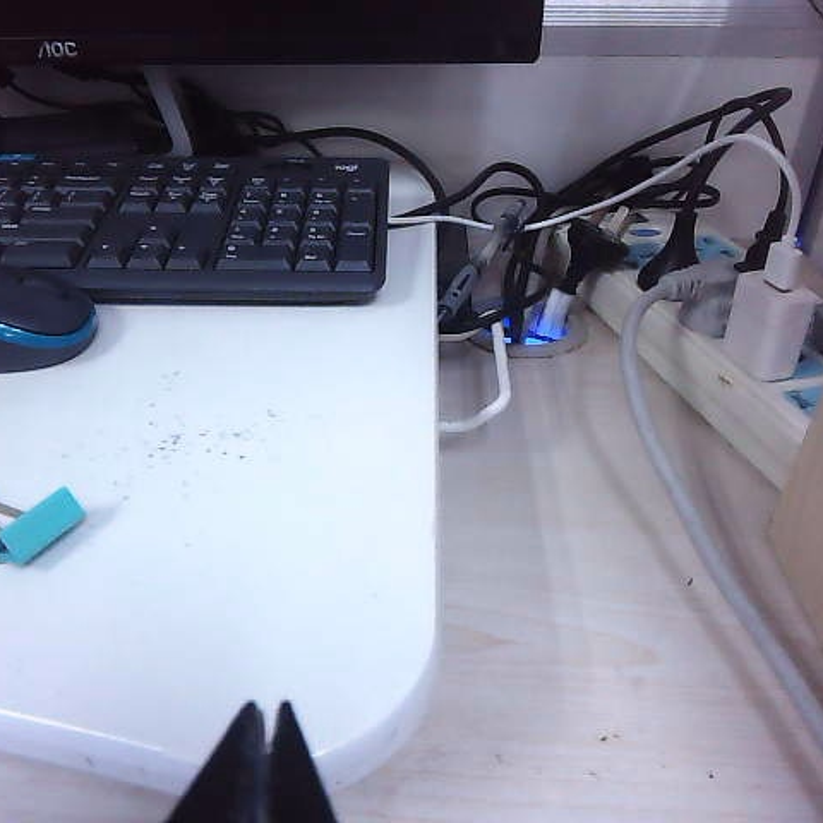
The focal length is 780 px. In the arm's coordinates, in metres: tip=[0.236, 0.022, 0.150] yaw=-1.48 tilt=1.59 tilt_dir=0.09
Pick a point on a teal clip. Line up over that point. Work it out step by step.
Teal clip: pixel (33, 525)
Spot straight below the gripper: below the picture
Error right in the picture ≈ -0.089 m
Error up in the picture ≈ 0.120 m
Picture right, in the arm's axes = (cos(yaw), sin(yaw)) = (cos(-1.48), sin(-1.48)) = (0.091, -0.996)
Picture up, in the arm's axes = (-sin(yaw), cos(yaw)) = (0.996, 0.091)
Move = error right * picture right + error up * picture up = -0.089 * (0.091, -0.996) + 0.120 * (0.996, 0.091) = (0.111, 0.100) m
Target = tip + move = (0.236, 0.022) + (0.111, 0.100) = (0.347, 0.122) m
Distance to move = sqrt(0.111^2 + 0.100^2) = 0.149 m
Lined up before moving (within 0.02 m)? 0.149 >= 0.02, so no
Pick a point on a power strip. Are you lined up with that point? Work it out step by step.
Power strip: pixel (727, 393)
Spot straight below the gripper: below the picture
Error right in the picture ≈ 0.183 m
Error up in the picture ≈ 0.266 m
Picture right, in the arm's axes = (cos(yaw), sin(yaw)) = (cos(-1.48), sin(-1.48)) = (0.091, -0.996)
Picture up, in the arm's axes = (-sin(yaw), cos(yaw)) = (0.996, 0.091)
Move = error right * picture right + error up * picture up = 0.183 * (0.091, -0.996) + 0.266 * (0.996, 0.091) = (0.282, -0.158) m
Target = tip + move = (0.236, 0.022) + (0.282, -0.158) = (0.518, -0.136) m
Distance to move = sqrt(0.282^2 + (-0.158)^2) = 0.323 m
Lined up (within 0.02 m)? 0.323 >= 0.02, so no
